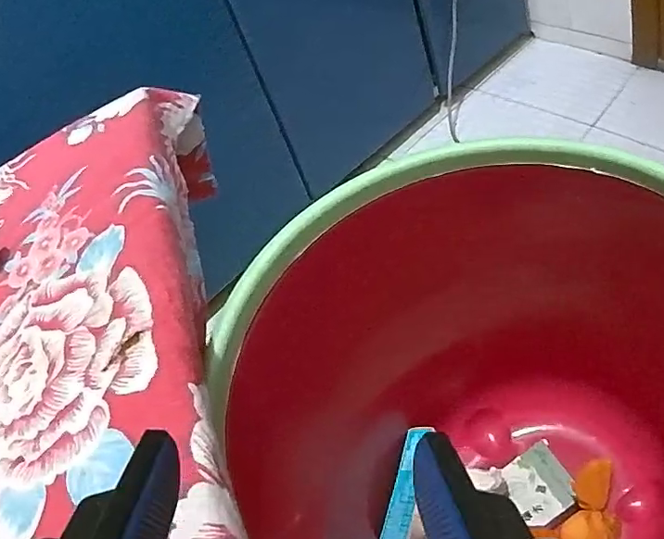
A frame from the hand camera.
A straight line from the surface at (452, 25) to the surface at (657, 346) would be 99.7 centimetres long.
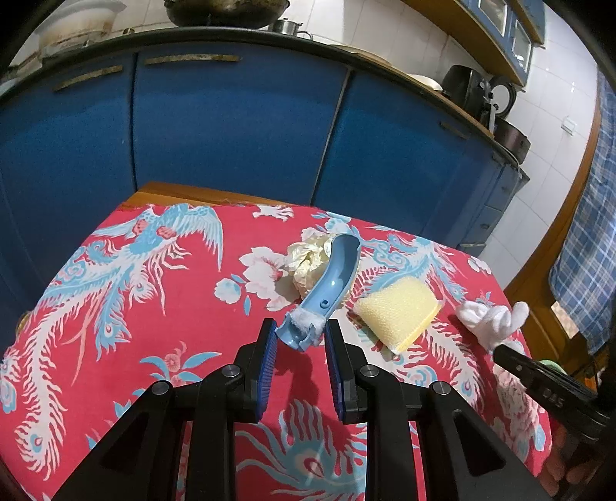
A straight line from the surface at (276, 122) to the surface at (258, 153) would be 6.9 centimetres long.
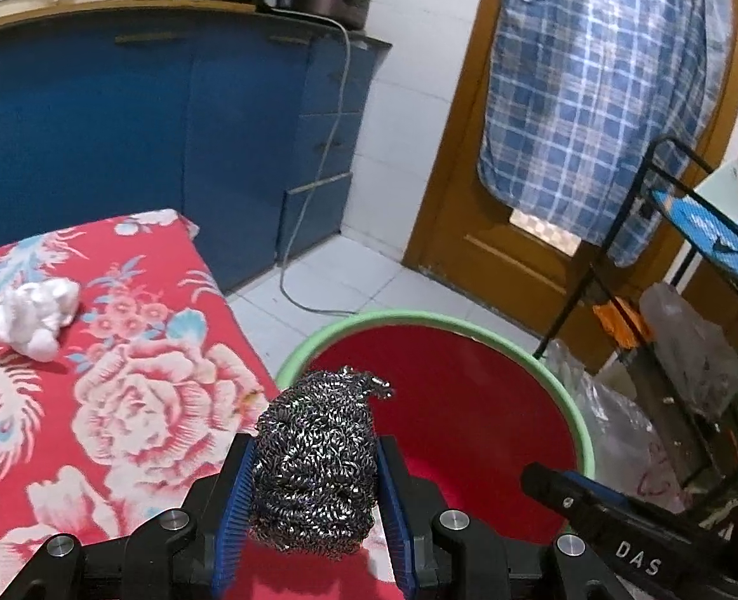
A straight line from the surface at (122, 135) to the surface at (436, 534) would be 73.7 centimetres long.
